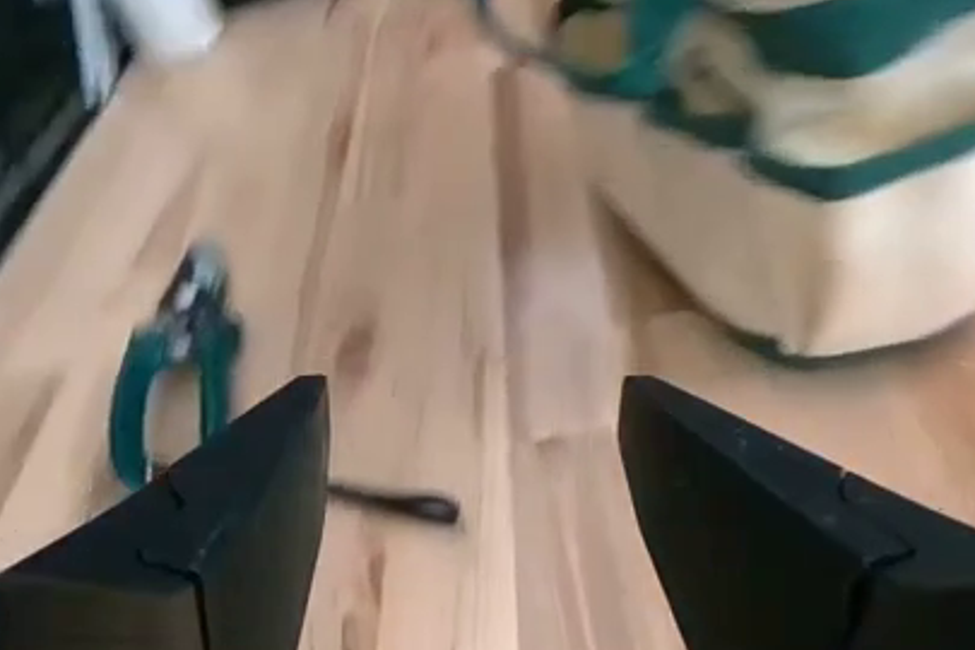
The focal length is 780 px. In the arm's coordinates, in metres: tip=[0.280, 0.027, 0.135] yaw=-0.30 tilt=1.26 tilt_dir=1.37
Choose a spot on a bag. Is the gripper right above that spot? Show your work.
Bag: at (836, 15)
Going straight down, the gripper lands: below the picture
Error right in the picture ~ 0.086 m
Error up in the picture ~ 0.103 m
Picture right, in the arm's axes = (cos(yaw), sin(yaw)) = (cos(-0.30), sin(-0.30)) = (0.955, -0.296)
Picture up, in the arm's axes = (-sin(yaw), cos(yaw)) = (0.296, 0.955)
Move = error right * picture right + error up * picture up = 0.086 * (0.955, -0.296) + 0.103 * (0.296, 0.955) = (0.113, 0.073) m
Goal = tip + move = (0.280, 0.027) + (0.113, 0.073) = (0.393, 0.100) m
Length of the move = sqrt(0.113**2 + 0.073**2) = 0.135 m
Lined up (within 0.02 m)? 0.135 >= 0.02, so no
